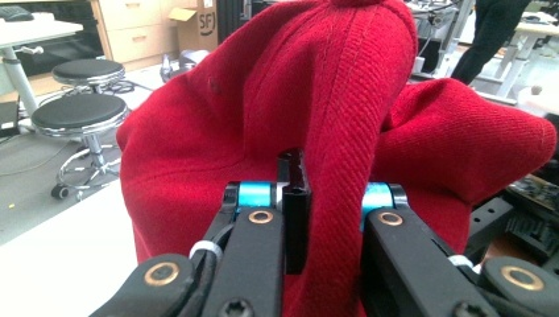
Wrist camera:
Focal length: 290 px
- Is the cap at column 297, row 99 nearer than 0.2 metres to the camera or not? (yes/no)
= yes
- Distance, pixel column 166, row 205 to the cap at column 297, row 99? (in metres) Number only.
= 0.072
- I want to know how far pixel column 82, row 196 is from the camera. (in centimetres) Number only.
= 127.6
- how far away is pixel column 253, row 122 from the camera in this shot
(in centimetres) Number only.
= 12.4
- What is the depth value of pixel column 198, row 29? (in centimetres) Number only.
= 276.7
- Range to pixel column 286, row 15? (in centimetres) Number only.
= 10.4
